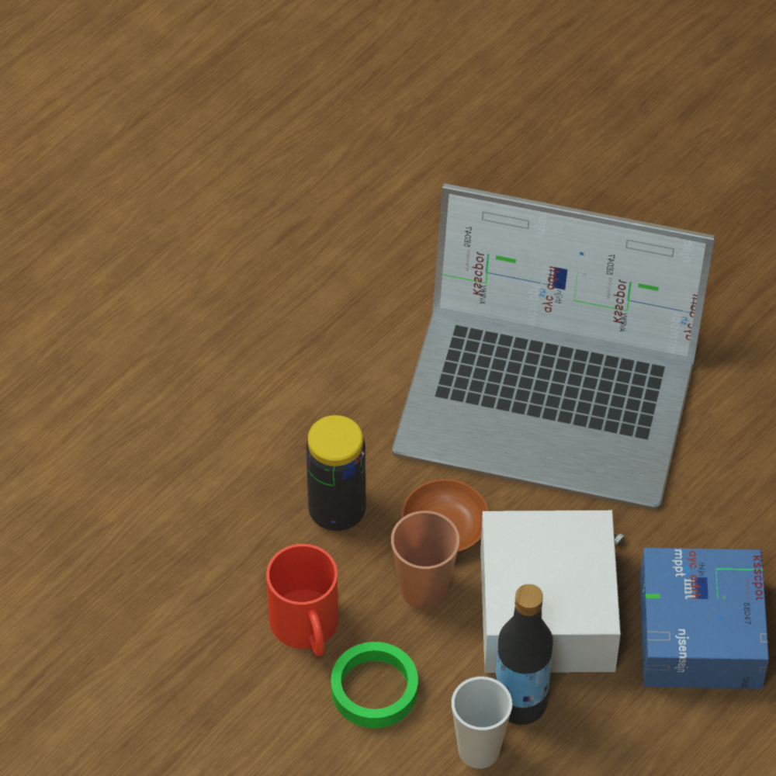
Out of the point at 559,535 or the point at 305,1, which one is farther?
the point at 305,1

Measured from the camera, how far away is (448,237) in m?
3.453

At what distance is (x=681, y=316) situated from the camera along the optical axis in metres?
3.449

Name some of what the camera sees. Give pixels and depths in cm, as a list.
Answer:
- cup [424, 557]: 331.5 cm
- bottle [525, 656]: 310.1 cm

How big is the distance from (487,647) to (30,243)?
84.3 centimetres

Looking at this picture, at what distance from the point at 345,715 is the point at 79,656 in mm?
316

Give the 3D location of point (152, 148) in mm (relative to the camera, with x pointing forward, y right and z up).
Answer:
(3708, -306, 311)

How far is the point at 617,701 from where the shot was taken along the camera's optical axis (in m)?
3.237

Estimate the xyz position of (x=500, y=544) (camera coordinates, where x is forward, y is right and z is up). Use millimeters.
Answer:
(3257, 129, -178)

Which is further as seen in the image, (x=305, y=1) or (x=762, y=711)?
(x=305, y=1)

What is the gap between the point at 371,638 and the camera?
10.775 ft

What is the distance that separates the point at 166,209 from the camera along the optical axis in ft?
11.972

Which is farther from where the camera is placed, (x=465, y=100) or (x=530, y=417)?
(x=465, y=100)

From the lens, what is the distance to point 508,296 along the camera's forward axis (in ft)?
11.465

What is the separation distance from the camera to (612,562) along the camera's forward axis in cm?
324.3

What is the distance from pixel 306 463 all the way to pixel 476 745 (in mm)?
463

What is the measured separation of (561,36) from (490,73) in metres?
0.117

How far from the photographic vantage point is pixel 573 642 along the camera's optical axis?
3.204 meters
